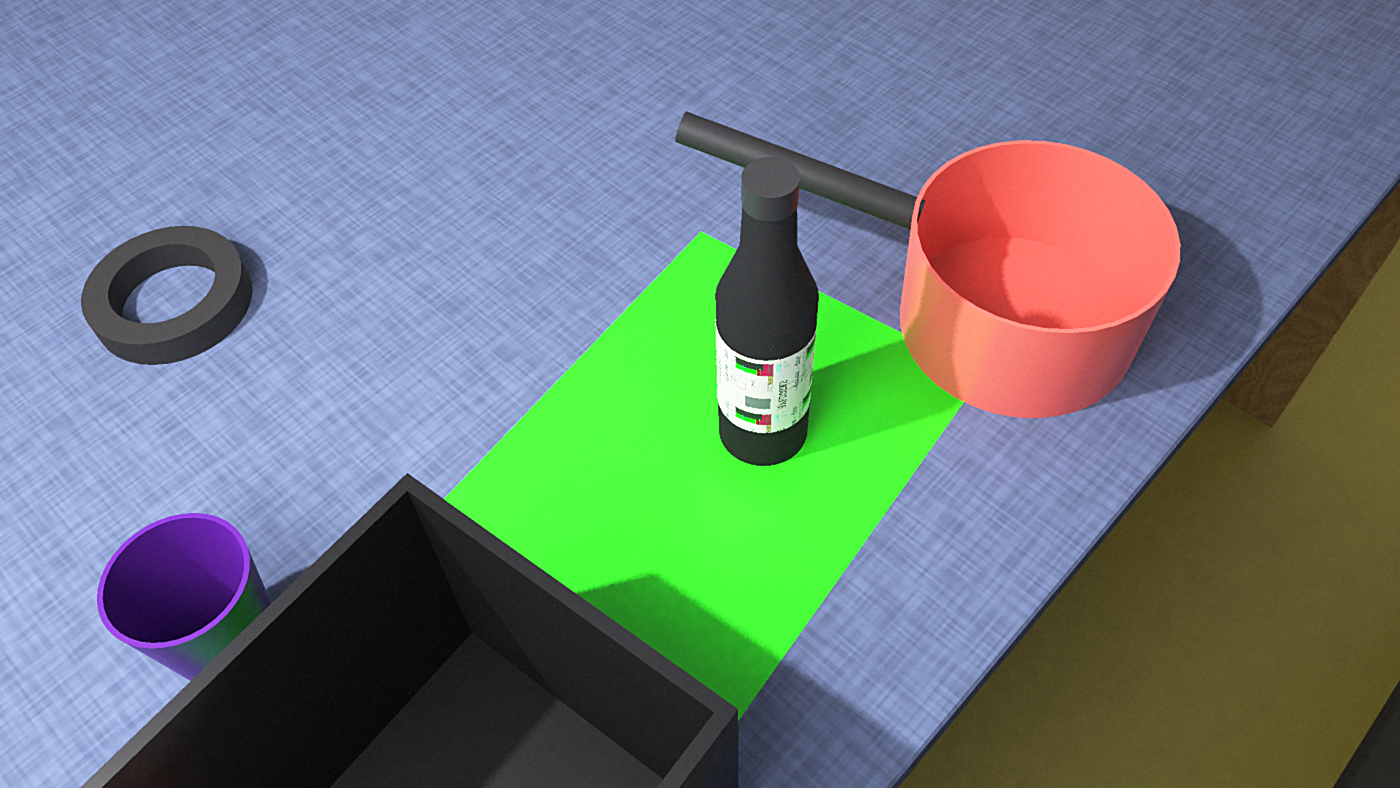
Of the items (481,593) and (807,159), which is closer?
(481,593)

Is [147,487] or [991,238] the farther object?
[991,238]

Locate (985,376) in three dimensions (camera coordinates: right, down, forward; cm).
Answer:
(18.6, -1.1, 75.4)

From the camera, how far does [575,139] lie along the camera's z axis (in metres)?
0.951

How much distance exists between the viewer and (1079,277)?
33.22 inches

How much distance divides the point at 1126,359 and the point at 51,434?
2.386ft

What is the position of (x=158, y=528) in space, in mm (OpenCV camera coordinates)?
(-300, 74, 639)

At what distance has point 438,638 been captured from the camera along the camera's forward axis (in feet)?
2.174

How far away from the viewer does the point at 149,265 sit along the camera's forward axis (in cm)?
86.9

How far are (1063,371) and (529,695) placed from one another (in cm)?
38.6

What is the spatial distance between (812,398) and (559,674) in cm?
27.1

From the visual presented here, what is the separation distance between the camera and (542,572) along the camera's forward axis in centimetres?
53.2

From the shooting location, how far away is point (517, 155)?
0.942 metres

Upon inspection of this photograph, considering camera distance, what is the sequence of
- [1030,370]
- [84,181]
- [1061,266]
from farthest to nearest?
[84,181]
[1061,266]
[1030,370]

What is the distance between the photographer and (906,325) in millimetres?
805

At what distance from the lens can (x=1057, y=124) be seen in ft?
3.102

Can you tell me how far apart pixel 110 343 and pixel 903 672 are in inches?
23.13

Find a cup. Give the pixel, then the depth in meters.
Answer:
(181,591), 0.675 meters
